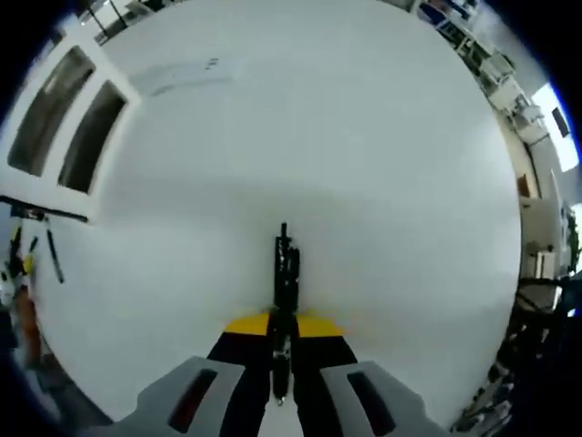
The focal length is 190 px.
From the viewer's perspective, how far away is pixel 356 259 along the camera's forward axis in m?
0.144

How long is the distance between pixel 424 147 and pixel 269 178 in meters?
0.165

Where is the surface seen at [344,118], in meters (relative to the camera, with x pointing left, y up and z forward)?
(-0.055, 0.100, 0.155)

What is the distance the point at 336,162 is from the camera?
151mm

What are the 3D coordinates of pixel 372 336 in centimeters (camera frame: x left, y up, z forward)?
(-7.7, -9.7, 13.7)

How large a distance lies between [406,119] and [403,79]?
8.1 cm

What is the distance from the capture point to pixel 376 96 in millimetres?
158

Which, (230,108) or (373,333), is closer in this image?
(373,333)

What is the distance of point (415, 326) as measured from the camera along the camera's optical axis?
0.449 feet

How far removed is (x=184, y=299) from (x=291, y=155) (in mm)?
155

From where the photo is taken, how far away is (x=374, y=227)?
14.6 centimetres

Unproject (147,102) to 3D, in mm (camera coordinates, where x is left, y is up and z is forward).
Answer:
(180, 161, 164)

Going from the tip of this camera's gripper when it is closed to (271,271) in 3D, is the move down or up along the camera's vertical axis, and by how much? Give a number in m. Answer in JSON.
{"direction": "up", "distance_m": 0.020}

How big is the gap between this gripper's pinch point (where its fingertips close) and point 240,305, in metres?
0.050

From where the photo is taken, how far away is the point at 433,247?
0.143 metres

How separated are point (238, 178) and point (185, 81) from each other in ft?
0.542

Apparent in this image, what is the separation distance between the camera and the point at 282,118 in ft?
0.511

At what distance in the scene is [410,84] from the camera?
162 millimetres

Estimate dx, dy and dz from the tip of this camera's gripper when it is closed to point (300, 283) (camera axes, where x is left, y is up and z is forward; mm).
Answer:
(0, 11, 15)

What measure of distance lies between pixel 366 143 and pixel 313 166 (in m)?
0.057

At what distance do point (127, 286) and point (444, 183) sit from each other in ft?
1.145

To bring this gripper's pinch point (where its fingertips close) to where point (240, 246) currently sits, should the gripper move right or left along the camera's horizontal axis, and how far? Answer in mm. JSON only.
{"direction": "left", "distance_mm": 46}

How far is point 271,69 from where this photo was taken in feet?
0.535
